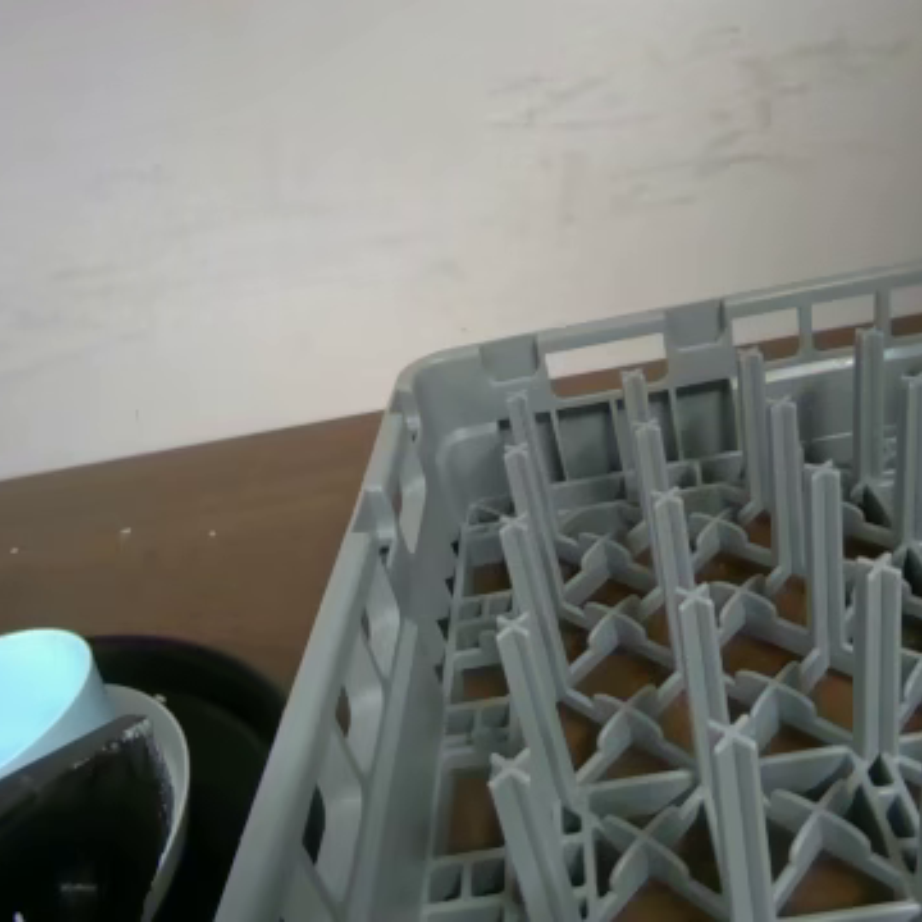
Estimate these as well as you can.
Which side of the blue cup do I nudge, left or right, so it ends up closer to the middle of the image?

left

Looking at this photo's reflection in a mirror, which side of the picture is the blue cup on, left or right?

right

